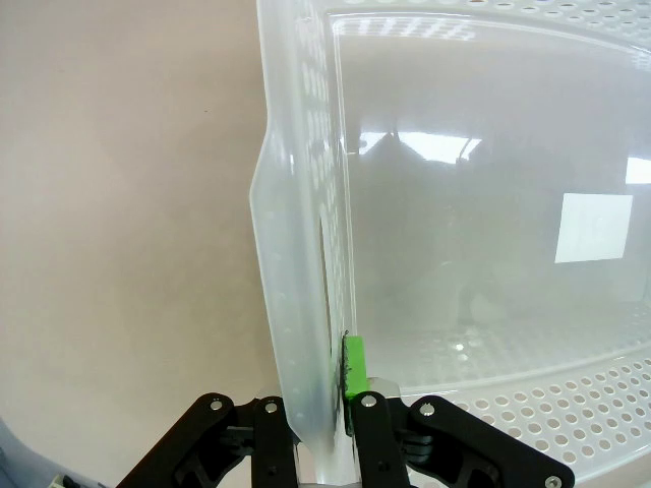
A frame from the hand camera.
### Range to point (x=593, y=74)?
145mm.

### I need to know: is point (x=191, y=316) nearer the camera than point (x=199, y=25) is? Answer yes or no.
No.

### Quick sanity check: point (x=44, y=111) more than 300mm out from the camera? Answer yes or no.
No.

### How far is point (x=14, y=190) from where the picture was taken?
184mm.

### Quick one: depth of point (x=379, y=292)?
194mm.

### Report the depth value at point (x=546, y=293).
189mm.

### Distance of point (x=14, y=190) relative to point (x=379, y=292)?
247mm.

